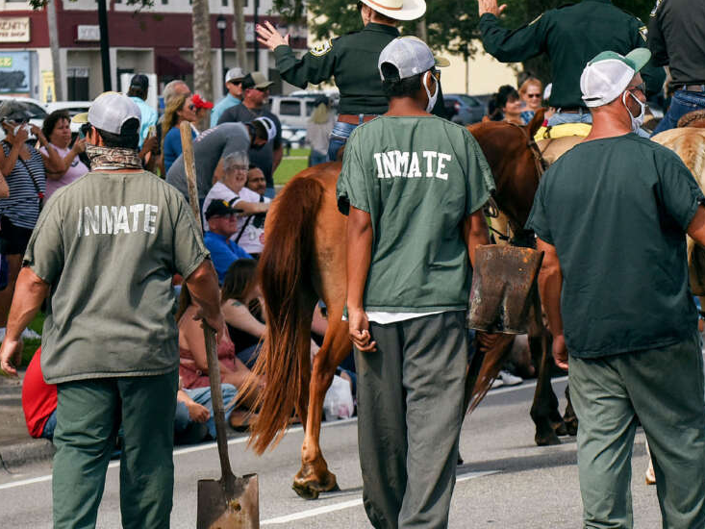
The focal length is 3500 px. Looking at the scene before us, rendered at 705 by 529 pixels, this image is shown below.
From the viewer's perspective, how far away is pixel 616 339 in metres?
13.5

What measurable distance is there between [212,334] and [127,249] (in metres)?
1.29

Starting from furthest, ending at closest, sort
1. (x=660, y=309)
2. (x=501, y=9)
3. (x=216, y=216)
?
1. (x=216, y=216)
2. (x=501, y=9)
3. (x=660, y=309)

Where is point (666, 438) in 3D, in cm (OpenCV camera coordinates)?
(121, 67, 1353)

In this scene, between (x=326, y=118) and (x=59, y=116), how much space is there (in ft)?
41.3

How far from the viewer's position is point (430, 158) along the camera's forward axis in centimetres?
1380

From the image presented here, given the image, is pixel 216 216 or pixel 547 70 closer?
pixel 216 216

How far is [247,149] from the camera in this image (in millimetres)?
32079

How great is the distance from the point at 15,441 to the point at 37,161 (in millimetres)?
9168

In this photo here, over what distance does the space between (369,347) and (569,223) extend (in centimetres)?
94

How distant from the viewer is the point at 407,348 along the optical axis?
13810mm

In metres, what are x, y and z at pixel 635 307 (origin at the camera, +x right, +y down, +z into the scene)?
(1.08, 0.16, 13.42)

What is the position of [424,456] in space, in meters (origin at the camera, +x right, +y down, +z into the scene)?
(0.28, 0.75, 13.60)

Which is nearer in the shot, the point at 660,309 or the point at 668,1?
the point at 660,309

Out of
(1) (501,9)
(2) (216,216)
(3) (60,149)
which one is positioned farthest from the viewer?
(3) (60,149)

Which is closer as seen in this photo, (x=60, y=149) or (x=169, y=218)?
(x=169, y=218)

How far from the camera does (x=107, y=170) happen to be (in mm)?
14465

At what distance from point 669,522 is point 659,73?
694 centimetres

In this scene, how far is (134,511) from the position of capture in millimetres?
14398

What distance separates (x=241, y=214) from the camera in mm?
29521

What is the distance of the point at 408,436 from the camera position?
13883mm

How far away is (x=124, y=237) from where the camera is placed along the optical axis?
14218 mm

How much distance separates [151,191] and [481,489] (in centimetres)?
496
